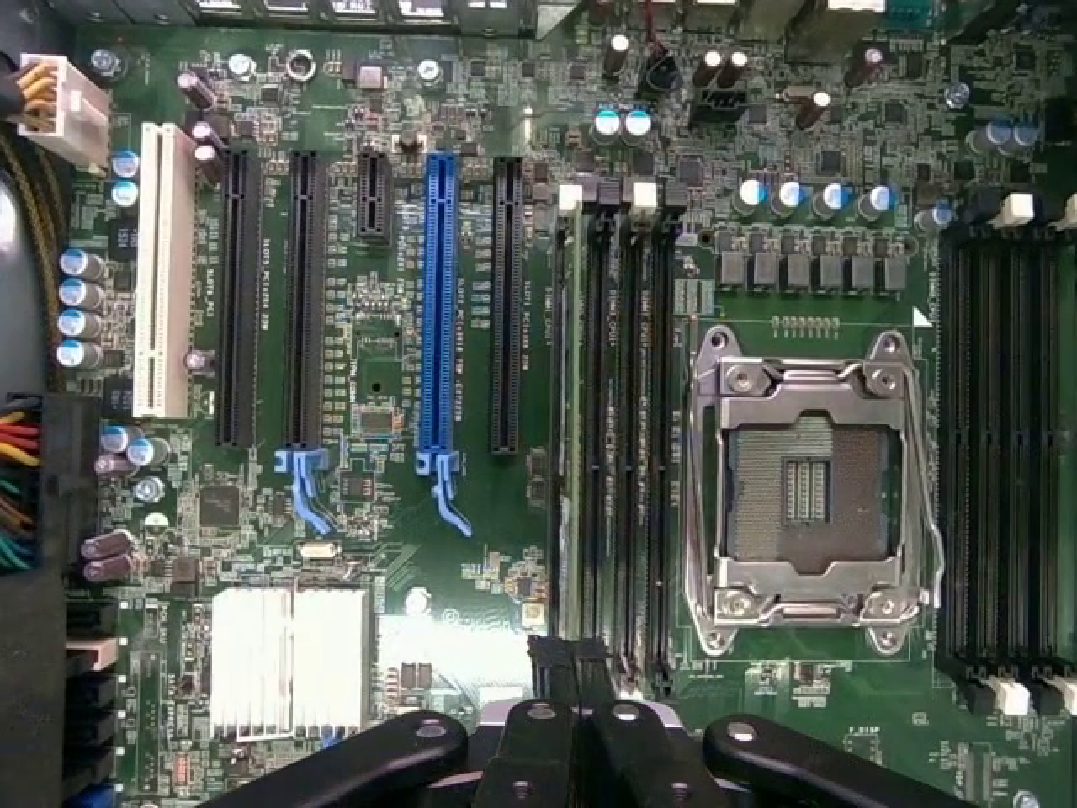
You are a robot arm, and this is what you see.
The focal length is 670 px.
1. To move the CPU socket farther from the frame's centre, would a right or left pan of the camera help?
left
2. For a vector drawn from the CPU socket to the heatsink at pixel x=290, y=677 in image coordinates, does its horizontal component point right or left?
left
